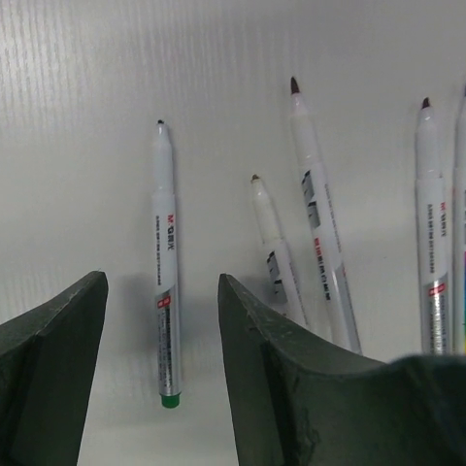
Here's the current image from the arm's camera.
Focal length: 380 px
Question: How far are the tips of the gripper jaws from the green cap near <170, 402>, in centimeters? Answer in JSON.
Answer: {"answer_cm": 6.6}

